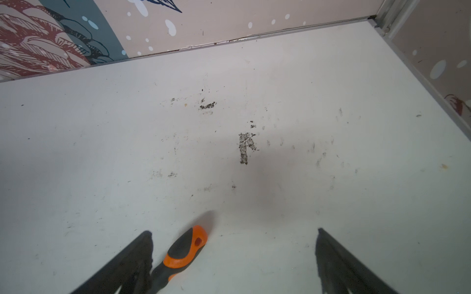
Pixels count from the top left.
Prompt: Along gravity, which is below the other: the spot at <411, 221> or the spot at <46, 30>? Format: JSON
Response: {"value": "spot at <411, 221>"}

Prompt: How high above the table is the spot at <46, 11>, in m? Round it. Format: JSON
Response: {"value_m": 0.07}

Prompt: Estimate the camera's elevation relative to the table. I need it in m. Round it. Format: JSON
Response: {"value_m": 0.21}

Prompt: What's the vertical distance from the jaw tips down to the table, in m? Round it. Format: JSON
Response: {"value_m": 0.10}

